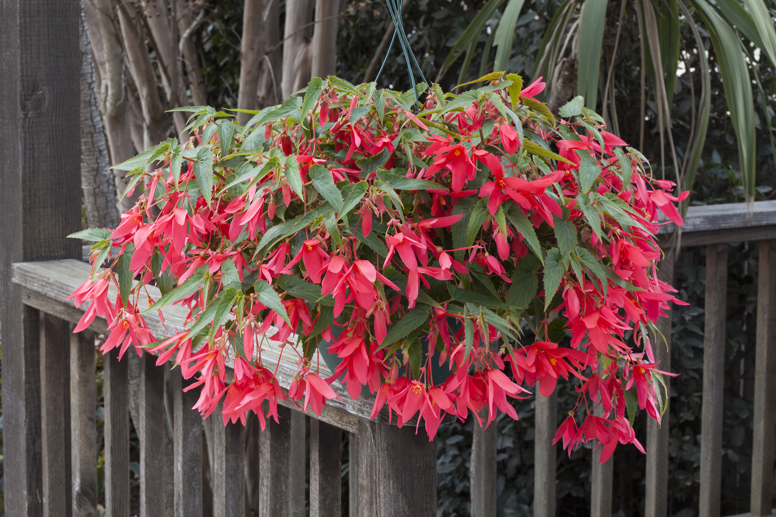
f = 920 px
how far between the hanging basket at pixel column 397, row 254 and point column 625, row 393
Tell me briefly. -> 0.350m
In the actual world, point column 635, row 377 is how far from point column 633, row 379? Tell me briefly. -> ~0.004m
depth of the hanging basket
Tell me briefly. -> 1.081m or so.
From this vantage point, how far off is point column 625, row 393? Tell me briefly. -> Estimated at 1.166m.
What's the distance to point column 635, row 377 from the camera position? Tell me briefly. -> I'd estimate 1.156m.
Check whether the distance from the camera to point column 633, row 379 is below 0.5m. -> no
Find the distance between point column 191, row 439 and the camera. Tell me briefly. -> Around 1.516m.
